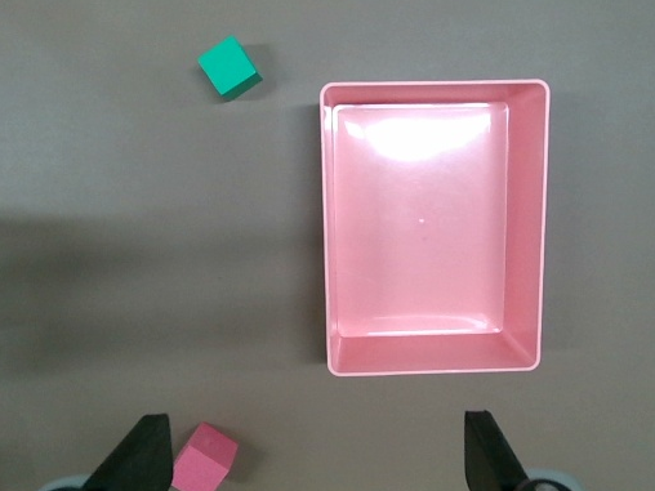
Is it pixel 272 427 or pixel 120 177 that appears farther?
pixel 272 427

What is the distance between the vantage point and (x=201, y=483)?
643 mm

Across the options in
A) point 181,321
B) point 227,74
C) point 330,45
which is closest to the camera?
point 227,74

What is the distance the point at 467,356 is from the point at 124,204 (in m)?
0.466

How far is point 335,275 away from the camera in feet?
2.123

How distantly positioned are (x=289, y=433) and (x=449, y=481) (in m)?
0.234

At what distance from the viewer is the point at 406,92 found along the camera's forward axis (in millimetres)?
548

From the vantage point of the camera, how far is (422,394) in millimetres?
671

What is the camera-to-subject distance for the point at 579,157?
60.9cm

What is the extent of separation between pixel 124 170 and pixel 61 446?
0.393 m

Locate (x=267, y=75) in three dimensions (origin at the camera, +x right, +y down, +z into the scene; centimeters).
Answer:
(-7.2, -20.7, 60.5)

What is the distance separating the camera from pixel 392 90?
0.541 m

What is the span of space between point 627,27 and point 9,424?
3.125 feet

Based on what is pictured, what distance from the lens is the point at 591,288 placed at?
2.090ft

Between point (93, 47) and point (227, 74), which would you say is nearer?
point (227, 74)

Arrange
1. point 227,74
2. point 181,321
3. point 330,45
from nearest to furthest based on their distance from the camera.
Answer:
point 227,74 → point 330,45 → point 181,321

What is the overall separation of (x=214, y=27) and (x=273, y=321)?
0.372m

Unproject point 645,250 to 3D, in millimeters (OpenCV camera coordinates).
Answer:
(414, 7, 626)

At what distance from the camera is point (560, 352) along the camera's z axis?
654 millimetres

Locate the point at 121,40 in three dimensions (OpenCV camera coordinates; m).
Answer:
(-0.247, -0.247, 0.604)

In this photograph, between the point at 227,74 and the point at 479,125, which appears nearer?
the point at 227,74

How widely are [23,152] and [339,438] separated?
551mm

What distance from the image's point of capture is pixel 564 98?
1.957 ft
